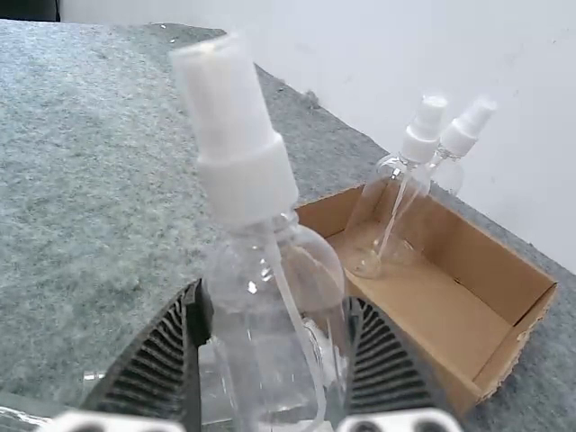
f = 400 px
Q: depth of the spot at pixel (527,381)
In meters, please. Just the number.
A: 0.283
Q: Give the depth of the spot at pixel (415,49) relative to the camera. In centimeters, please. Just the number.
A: 48.5
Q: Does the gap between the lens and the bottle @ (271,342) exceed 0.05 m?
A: Yes.
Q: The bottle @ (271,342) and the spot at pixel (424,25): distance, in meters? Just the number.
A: 0.469
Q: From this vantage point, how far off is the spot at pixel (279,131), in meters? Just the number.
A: 0.503
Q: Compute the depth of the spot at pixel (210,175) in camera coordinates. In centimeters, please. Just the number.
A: 9.0
